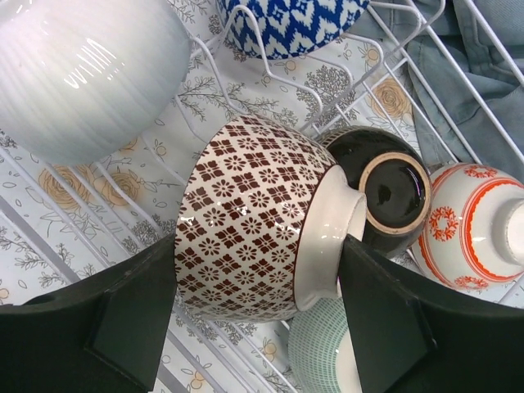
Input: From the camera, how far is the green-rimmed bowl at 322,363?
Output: 218 millimetres or so.
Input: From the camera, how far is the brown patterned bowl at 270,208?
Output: 126 millimetres or so.
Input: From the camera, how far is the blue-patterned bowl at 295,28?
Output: 196 millimetres or so.
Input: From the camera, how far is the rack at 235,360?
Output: 269 millimetres or so.
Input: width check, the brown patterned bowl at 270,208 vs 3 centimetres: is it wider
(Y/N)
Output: Y
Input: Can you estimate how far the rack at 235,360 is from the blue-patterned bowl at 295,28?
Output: They're about 255 millimetres apart.
